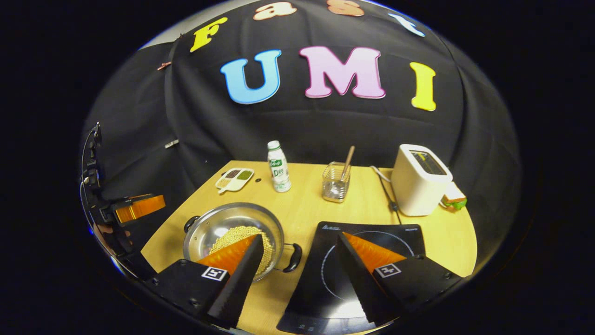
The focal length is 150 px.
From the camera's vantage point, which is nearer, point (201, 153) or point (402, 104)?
point (402, 104)

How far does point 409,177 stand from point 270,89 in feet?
2.265

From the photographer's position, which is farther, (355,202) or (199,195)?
(199,195)

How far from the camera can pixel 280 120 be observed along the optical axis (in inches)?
27.43

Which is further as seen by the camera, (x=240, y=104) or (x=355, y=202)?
(x=240, y=104)

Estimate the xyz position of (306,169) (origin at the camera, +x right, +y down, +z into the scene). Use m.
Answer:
(0.038, -0.010, 0.666)

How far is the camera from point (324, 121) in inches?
26.18

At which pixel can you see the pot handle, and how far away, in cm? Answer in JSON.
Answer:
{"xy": [294, 257], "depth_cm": 29.7}

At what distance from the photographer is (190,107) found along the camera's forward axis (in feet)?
2.227

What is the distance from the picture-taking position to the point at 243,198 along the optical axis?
554 millimetres

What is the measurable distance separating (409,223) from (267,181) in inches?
22.22

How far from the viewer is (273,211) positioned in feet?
1.560

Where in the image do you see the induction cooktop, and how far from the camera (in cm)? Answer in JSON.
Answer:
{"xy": [372, 232], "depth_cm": 28.9}

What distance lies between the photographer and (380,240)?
265 millimetres

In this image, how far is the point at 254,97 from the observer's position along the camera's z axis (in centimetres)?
62.4

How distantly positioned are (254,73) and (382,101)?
0.634 meters

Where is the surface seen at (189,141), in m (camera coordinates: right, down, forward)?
(-0.751, -0.239, 0.812)

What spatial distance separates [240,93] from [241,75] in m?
0.114

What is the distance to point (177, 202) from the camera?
78.6cm
